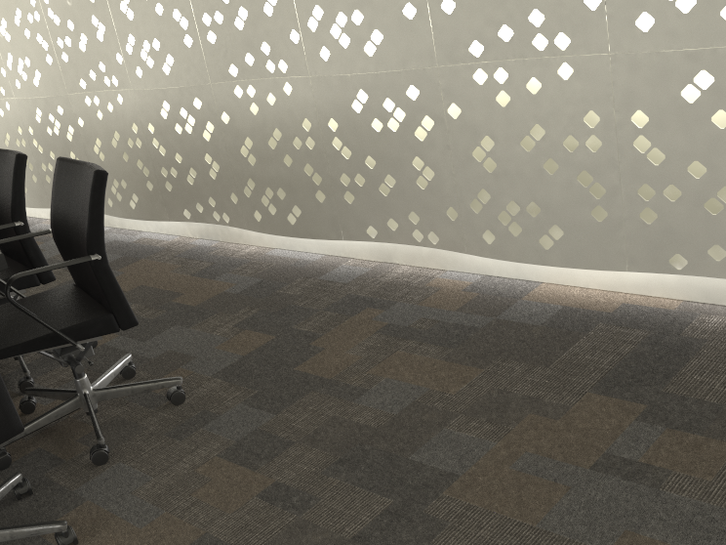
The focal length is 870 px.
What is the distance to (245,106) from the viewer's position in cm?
353

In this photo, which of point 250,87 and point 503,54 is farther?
point 250,87

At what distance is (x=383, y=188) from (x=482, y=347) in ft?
3.02

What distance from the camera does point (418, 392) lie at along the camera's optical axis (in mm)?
2397

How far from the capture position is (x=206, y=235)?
4.18m

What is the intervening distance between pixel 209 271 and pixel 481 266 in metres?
1.26

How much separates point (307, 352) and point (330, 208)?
0.81 metres

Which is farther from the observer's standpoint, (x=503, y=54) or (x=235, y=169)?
(x=235, y=169)

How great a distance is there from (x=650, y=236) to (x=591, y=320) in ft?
0.98

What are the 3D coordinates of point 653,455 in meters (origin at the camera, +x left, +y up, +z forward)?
(-0.64, -0.41, 1.93)

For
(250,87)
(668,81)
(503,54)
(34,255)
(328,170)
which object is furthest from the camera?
(250,87)

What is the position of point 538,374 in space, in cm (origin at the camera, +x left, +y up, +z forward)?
(-48, -28, 237)

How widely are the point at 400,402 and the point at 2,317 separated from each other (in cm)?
115

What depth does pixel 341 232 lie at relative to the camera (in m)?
3.42

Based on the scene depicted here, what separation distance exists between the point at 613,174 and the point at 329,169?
117 cm

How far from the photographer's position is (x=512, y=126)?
2.71m

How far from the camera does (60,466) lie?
7.79 ft

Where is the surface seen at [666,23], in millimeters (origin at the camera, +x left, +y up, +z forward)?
(-782, 639, 2253)

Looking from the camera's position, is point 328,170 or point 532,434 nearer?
point 532,434

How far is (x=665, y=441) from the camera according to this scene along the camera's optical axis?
77.7 inches

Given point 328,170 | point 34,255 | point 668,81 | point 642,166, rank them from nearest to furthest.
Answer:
point 668,81
point 642,166
point 34,255
point 328,170

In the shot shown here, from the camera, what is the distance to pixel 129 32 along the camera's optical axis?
384cm

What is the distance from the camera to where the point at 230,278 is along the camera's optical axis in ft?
11.7
